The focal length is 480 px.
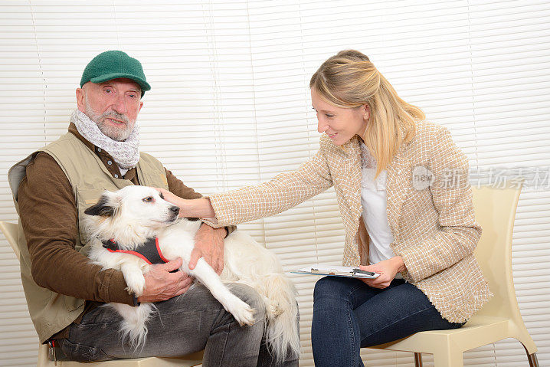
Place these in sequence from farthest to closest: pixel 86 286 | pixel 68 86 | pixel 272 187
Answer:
pixel 68 86
pixel 272 187
pixel 86 286

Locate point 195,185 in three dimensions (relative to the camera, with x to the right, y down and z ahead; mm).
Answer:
(-425, 8, 2595)

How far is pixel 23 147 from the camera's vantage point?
2.46 m

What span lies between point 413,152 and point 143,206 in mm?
970

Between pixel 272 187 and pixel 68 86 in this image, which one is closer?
pixel 272 187

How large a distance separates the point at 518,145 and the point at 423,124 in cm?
105

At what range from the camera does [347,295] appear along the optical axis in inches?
64.8

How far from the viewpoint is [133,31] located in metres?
2.53

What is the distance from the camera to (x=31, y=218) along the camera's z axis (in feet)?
5.20

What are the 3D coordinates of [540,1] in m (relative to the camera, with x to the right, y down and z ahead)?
(1.37, -0.94, 2.48)

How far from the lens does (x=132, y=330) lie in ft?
5.08

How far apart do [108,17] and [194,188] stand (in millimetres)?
997

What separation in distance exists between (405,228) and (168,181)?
3.40 feet

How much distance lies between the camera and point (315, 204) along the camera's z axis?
8.55 ft

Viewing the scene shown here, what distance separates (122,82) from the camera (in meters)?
1.95

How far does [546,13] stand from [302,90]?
4.30ft

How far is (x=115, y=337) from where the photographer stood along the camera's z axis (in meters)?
1.55

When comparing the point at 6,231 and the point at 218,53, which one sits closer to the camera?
the point at 6,231

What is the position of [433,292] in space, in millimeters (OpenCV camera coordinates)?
(534, 365, 1626)

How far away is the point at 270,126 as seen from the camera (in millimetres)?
2590

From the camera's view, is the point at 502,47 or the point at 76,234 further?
the point at 502,47

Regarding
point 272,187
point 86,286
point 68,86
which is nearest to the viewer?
point 86,286

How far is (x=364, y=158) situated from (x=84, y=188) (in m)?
1.04
